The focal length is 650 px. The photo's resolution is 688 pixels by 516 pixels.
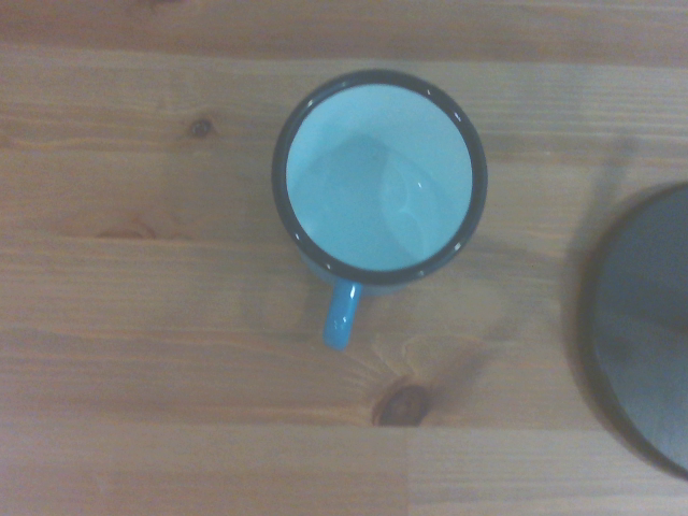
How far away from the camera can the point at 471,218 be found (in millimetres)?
268

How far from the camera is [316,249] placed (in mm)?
264

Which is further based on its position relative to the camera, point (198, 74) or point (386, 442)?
point (198, 74)

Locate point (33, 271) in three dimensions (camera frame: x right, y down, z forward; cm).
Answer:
(-16.0, 0.7, 33.9)

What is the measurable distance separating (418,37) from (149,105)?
0.502 ft

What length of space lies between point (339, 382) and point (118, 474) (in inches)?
4.64

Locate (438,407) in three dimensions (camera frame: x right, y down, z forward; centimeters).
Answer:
(4.8, 7.7, 33.6)

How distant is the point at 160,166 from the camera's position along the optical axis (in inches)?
13.76

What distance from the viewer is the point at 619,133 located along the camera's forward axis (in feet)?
1.185

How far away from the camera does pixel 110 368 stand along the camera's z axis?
33.3 centimetres

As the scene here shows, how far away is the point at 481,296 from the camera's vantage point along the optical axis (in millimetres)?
345

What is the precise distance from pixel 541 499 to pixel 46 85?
0.338 m

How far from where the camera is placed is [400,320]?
0.342 metres

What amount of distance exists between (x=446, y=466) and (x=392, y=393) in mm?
45

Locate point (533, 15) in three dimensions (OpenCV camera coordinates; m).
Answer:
(0.107, -0.137, 0.371)

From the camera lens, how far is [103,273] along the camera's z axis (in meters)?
0.340

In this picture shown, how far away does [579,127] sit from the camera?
361 mm

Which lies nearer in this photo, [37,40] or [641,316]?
[641,316]

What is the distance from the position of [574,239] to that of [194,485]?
0.235 metres

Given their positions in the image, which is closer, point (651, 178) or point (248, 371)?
point (248, 371)

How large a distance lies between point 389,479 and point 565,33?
26.3 centimetres
